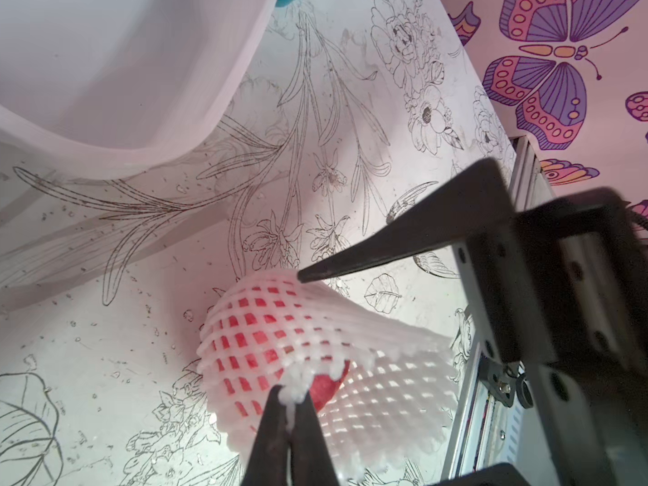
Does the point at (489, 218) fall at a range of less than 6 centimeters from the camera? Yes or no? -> No.
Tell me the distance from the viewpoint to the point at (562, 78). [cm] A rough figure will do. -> 48 centimeters.
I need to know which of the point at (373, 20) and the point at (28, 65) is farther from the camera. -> The point at (373, 20).
